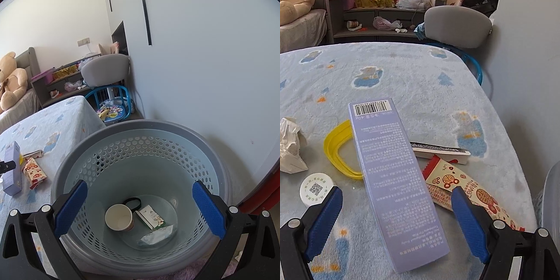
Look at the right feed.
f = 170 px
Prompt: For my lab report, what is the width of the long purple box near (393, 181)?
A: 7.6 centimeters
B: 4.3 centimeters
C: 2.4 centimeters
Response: B

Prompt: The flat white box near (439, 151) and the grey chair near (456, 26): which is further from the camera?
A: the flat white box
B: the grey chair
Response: B

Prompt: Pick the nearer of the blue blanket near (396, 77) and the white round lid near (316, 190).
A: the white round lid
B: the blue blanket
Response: A

